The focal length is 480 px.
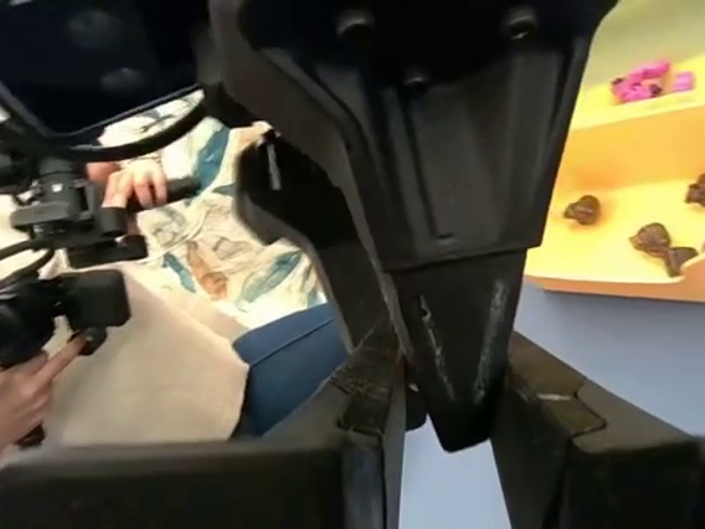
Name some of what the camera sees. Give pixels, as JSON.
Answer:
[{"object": "person", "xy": [19, 397]}]

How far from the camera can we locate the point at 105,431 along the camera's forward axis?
636mm

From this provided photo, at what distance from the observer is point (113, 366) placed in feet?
2.16

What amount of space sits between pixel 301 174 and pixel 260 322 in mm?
2134

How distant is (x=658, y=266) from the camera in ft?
0.89

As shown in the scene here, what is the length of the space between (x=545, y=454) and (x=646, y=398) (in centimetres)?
22.4

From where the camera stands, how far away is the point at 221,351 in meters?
0.79

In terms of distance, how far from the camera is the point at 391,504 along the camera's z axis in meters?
0.07

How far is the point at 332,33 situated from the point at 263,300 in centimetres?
217.6

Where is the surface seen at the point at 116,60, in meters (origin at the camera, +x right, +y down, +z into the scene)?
(-0.053, -0.046, 0.112)

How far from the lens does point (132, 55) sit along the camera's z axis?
4.44 inches

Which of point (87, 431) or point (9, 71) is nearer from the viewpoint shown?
point (9, 71)

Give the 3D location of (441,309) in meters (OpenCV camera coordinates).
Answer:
(0.015, 0.007, 0.077)

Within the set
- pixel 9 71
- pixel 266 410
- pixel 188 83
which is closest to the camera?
pixel 9 71

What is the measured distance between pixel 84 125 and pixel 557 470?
130 millimetres

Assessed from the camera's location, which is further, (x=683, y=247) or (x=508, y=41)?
(x=683, y=247)

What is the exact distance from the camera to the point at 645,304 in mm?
269

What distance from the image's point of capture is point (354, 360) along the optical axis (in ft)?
0.27
